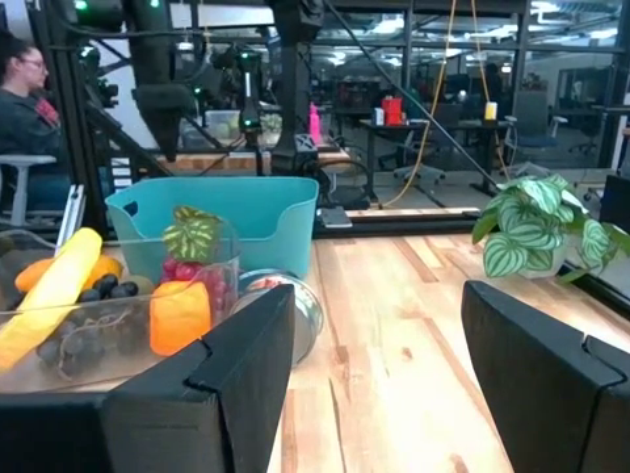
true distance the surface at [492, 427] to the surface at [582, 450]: 0.314 metres
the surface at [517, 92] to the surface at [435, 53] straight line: 0.956 metres
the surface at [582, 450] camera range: 0.061 metres
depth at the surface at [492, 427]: 0.332 metres
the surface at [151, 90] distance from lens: 0.526 metres
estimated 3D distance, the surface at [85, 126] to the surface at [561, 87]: 4.800 metres
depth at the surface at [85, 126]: 0.693 metres
